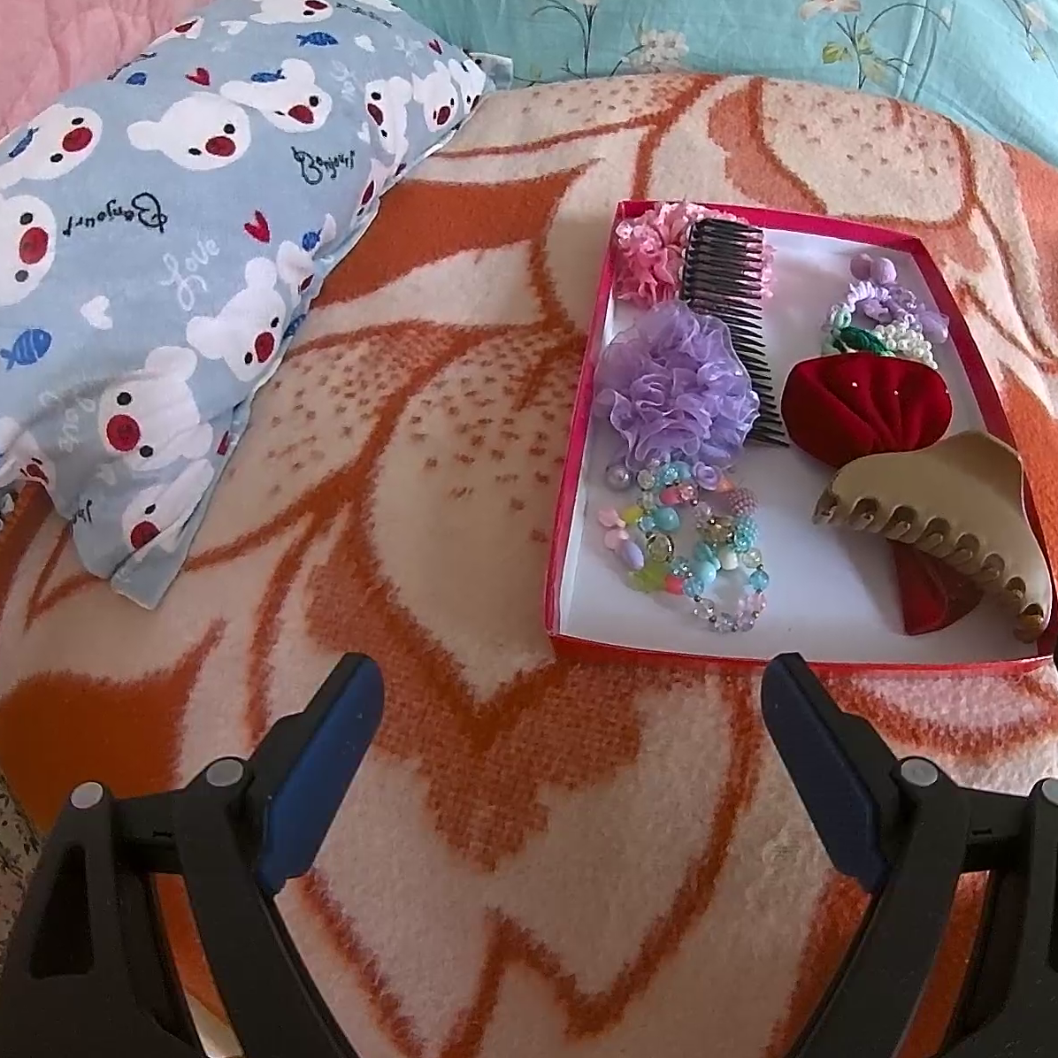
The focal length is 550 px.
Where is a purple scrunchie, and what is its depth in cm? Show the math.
Location: (673, 386)
Edges: (610, 422), (740, 365)
Apparent size = √((740 - 610)² + (422 - 365)²) = 142 px
Actual size ≈ 6.0 cm
Depth = focal length · actual size / apparent size = 550 · 6.0 / 142 = 23.2 cm
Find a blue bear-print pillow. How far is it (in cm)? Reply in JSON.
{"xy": [172, 226], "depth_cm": 19.7}
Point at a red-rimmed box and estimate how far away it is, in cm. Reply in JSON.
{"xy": [835, 609], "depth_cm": 19.6}
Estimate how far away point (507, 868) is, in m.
0.155
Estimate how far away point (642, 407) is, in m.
0.218
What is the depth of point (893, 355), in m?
0.222
